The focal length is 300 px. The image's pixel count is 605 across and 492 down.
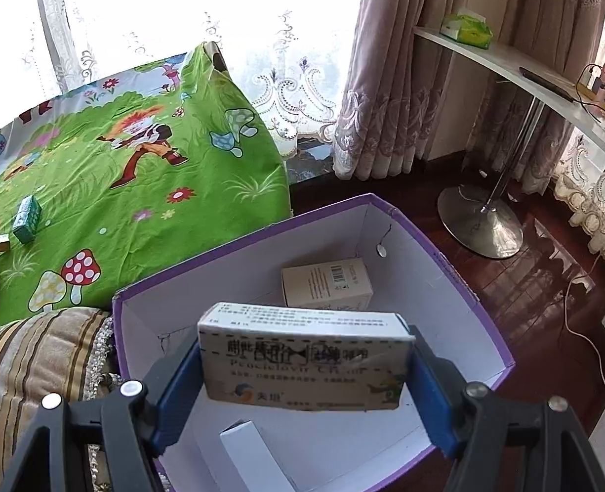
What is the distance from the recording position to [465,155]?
4.550 feet

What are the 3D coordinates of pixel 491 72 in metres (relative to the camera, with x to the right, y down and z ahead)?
(0.848, -0.783, 1.010)

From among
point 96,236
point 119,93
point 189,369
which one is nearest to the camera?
point 189,369

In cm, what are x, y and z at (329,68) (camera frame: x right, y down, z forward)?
(9.5, -62.6, 94.5)

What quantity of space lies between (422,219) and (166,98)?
3.308 feet

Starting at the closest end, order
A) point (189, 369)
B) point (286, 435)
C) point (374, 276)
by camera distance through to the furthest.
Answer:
point (189, 369), point (286, 435), point (374, 276)

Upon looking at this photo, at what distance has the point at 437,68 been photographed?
887 millimetres

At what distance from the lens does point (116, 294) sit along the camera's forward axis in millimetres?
249

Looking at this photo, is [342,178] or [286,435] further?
[342,178]

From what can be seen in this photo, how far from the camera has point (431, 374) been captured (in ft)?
0.270

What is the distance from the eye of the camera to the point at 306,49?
823 millimetres

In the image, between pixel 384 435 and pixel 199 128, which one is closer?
pixel 384 435

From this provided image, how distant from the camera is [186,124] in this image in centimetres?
46.1

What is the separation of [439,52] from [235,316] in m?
1.116

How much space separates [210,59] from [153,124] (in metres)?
0.157

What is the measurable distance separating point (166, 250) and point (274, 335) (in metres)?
0.241

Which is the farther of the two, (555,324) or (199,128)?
(555,324)

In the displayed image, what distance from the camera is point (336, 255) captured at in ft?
1.272

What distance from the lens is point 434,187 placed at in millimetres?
1295

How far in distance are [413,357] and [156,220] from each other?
0.313 m

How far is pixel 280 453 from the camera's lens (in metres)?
0.262

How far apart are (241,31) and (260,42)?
7.3 centimetres

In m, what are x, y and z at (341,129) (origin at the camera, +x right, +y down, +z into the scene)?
(0.142, -0.431, 1.067)
